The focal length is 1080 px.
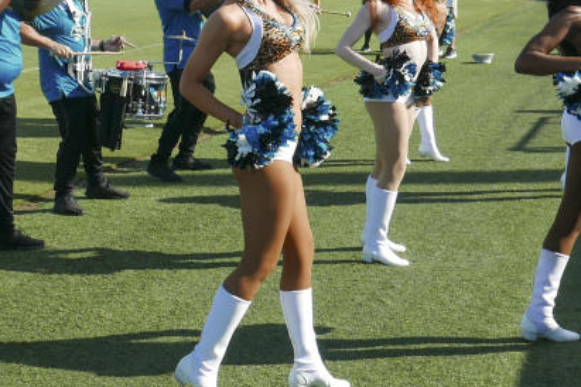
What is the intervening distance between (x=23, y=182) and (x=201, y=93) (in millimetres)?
4956

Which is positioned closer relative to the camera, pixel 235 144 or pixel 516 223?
pixel 235 144

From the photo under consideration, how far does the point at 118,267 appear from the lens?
6.33 metres

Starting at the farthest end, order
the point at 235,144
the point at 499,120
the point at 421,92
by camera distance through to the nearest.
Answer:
the point at 499,120
the point at 421,92
the point at 235,144

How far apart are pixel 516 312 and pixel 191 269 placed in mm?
1816

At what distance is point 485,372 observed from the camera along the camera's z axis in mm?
4919

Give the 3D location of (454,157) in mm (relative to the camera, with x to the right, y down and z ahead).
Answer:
(1437, -330, 9839)

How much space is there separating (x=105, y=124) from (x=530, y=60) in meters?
4.73

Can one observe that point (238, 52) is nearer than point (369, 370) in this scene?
Yes

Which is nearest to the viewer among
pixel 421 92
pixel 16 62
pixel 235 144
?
pixel 235 144

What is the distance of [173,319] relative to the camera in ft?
18.0

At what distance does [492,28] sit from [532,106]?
10508 millimetres

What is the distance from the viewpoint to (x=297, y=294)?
14.5 ft

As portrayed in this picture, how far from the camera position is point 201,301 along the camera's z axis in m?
5.75

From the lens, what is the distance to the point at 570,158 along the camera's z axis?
5093 millimetres

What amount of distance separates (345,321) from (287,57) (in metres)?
1.81

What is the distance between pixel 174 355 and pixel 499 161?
532cm

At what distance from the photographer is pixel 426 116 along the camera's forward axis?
9.58 metres

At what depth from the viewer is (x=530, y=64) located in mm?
4922

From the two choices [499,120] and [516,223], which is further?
[499,120]

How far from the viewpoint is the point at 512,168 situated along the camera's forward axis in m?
9.40

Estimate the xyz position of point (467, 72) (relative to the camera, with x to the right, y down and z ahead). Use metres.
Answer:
(2.52, -1.75, 15.89)

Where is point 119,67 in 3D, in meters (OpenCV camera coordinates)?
(-1.45, -1.07, 9.03)
